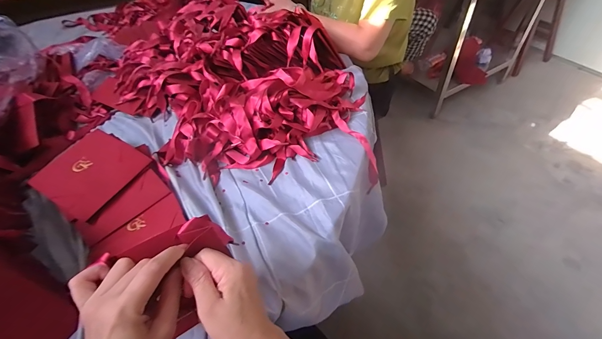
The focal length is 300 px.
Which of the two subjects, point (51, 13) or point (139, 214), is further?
point (51, 13)

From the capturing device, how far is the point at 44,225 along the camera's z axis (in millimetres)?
482

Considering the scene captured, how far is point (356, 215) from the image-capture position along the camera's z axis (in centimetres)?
57.0

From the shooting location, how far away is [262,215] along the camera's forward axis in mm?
475

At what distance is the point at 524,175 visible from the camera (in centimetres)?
152.2

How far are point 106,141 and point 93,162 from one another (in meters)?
0.04

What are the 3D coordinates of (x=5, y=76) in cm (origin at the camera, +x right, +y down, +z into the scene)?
(-61.8, -19.4, 62.5)

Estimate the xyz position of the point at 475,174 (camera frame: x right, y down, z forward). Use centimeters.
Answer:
(91.5, 2.8, 156.5)

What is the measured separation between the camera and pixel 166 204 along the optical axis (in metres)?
0.50

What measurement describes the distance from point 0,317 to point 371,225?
593 mm

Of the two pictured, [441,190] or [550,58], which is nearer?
[441,190]

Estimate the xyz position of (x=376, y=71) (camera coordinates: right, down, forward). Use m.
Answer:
(0.256, -0.331, 1.013)

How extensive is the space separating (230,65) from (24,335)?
0.54 metres

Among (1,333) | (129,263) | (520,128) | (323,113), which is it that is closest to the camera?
(129,263)

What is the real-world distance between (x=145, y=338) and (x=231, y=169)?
333mm

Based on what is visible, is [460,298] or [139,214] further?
[460,298]

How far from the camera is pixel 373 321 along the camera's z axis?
3.658ft

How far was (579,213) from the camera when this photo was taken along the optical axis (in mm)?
1389

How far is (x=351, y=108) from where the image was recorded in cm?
63.3

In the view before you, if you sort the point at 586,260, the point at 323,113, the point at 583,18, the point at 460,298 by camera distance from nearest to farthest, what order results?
the point at 323,113 → the point at 460,298 → the point at 586,260 → the point at 583,18

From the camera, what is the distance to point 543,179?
150.8 centimetres

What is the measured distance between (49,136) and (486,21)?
2558 millimetres

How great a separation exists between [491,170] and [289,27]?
4.593ft
